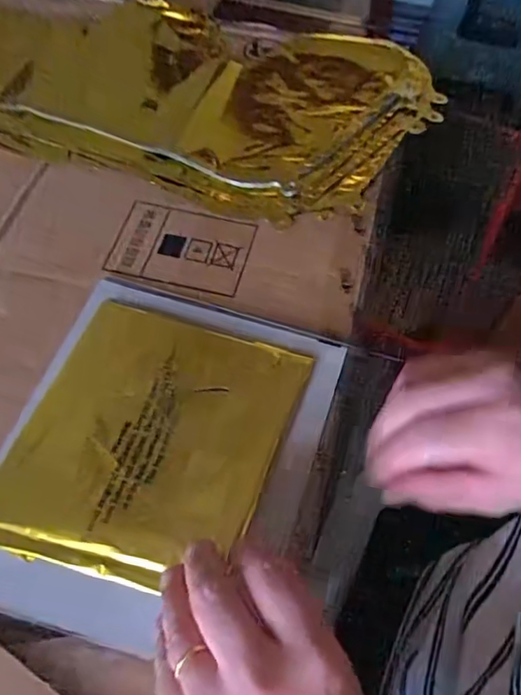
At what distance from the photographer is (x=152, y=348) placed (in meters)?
0.33

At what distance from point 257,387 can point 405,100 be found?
0.982 feet

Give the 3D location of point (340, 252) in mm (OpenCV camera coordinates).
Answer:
(58, -66, 384)

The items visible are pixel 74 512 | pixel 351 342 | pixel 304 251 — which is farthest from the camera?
pixel 304 251

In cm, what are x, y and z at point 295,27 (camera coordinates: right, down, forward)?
(3.6, -29.8, 53.4)

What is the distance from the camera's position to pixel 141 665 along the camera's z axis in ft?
0.82

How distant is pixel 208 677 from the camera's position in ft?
0.64

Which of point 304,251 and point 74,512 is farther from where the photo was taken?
point 304,251

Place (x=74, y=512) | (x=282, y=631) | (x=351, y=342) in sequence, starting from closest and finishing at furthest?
(x=282, y=631) → (x=74, y=512) → (x=351, y=342)

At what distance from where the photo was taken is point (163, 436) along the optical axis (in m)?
0.30

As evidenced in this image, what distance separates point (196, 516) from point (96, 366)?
0.358 feet

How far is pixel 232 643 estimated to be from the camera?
19.0cm

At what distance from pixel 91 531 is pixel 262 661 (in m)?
0.13

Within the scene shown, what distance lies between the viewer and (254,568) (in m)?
0.21

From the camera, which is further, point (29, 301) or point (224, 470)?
point (29, 301)

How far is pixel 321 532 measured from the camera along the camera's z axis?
276mm

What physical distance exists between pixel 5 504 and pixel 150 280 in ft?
0.53

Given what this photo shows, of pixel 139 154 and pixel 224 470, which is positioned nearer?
pixel 224 470

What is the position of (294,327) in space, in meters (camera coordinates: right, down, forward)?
(0.022, -0.011, 0.343)

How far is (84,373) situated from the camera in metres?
0.32

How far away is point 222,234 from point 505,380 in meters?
0.23

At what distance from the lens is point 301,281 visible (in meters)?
0.37

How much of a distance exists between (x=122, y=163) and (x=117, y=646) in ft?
1.07
